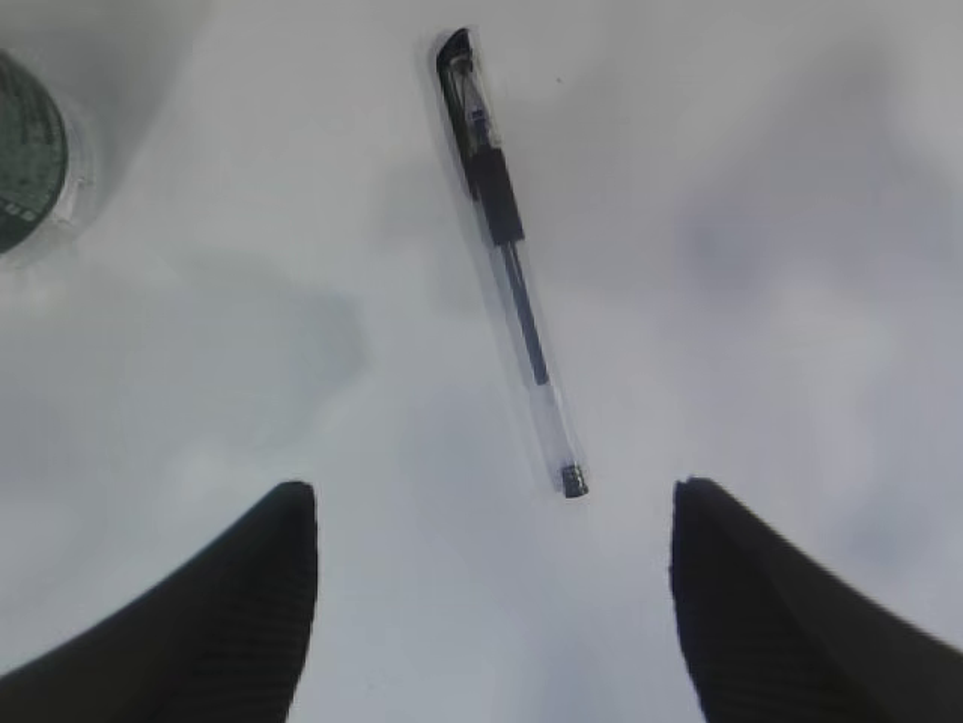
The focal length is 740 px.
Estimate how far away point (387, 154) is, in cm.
23.5
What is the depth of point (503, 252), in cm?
23.8
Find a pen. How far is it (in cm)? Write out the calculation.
Position in the image: (459, 74)
Endpoints: (449, 37), (577, 497)
Size in pixels = sqrt((577 - 449)^2 + (497 - 37)^2) = 477 px
Physical size ≈ 15.0 cm
Distance from the camera = focal length * physical size / size in pixels = 740 * 15.0 / 477 = 23.3 cm
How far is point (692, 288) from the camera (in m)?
0.248
